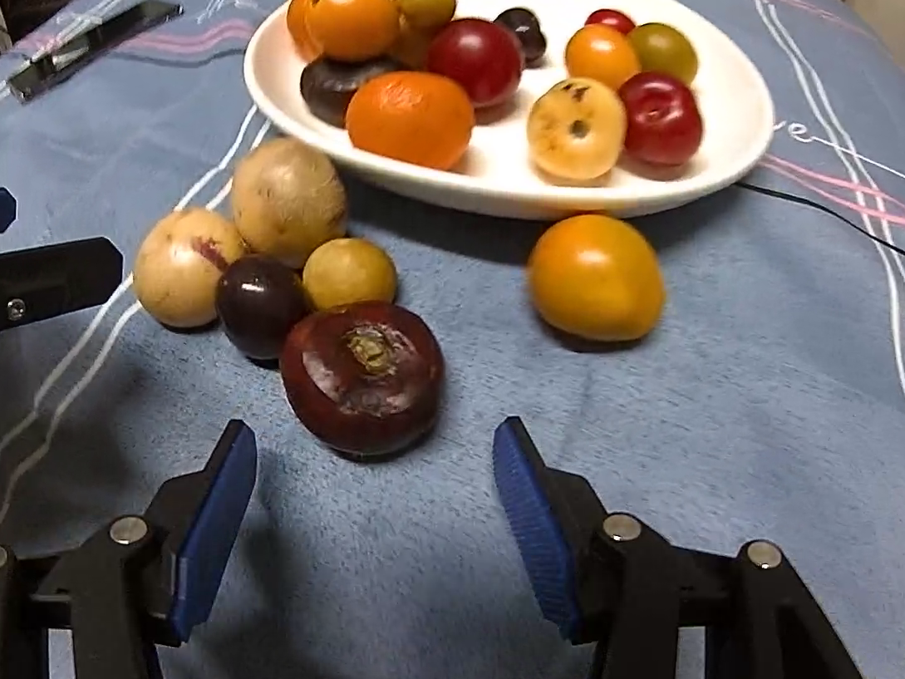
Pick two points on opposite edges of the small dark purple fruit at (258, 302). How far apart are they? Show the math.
Actual size: about 2.6 cm
Endpoints: (232, 342), (284, 265)
Apparent size = sqrt((284 - 232)^2 + (342 - 265)^2) = 93 px
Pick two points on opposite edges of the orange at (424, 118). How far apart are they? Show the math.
Actual size: about 4.3 cm
Endpoints: (350, 100), (472, 131)
Apparent size = sqrt((472 - 350)^2 + (131 - 100)^2) = 126 px
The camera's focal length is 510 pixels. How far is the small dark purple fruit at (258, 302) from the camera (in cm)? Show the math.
Depth = focal length * actual size / apparent size = 510 * 2.6 / 93 = 14.3 cm
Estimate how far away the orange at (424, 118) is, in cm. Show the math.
Depth = focal length * actual size / apparent size = 510 * 4.3 / 126 = 17.4 cm
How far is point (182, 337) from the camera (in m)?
0.16
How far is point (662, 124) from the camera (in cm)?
15.8
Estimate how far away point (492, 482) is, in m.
0.12
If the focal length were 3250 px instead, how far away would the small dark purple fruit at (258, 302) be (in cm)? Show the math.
Depth = focal length * actual size / apparent size = 3250 * 2.6 / 93 = 90.9 cm
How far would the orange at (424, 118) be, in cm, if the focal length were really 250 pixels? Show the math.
Depth = focal length * actual size / apparent size = 250 * 4.3 / 126 = 8.5 cm
